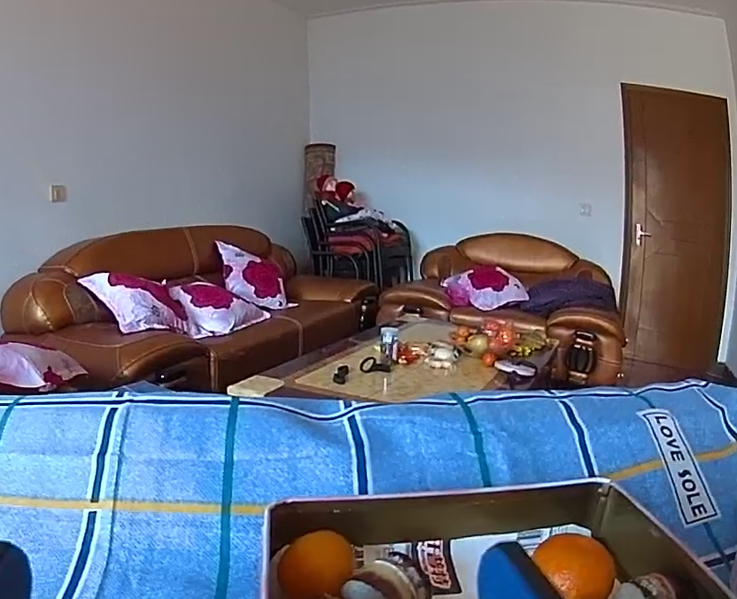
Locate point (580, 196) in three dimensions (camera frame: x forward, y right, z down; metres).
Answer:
(3.889, 1.636, -0.821)

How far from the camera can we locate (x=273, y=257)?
3.551m

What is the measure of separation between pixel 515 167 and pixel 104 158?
291.3 centimetres

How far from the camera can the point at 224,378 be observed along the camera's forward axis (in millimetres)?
2137

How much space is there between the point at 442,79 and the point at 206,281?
2602mm

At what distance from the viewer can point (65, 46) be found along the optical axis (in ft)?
7.656

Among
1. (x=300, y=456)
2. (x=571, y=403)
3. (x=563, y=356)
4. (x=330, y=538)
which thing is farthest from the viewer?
(x=563, y=356)

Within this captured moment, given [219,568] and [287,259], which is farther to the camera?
[287,259]

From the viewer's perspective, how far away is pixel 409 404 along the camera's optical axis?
0.356 metres

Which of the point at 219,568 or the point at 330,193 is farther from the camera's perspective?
the point at 330,193

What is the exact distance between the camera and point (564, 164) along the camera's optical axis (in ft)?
12.806

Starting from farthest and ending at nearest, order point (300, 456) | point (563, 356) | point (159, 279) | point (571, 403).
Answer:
point (563, 356), point (159, 279), point (571, 403), point (300, 456)

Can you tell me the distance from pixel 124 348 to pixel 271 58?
308.4cm

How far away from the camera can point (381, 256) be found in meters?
3.923

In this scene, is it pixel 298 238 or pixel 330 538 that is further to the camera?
pixel 298 238

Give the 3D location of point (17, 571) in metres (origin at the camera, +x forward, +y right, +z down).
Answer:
(0.077, -0.065, 0.050)

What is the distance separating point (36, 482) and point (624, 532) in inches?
13.64

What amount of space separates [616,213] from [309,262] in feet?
7.974

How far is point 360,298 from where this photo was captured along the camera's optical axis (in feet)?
11.307

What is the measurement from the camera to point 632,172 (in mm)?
3737

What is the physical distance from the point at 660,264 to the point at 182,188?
3.439m

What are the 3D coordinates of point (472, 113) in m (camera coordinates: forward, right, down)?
(4.109, 0.869, -1.478)

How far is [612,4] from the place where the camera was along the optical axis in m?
3.563
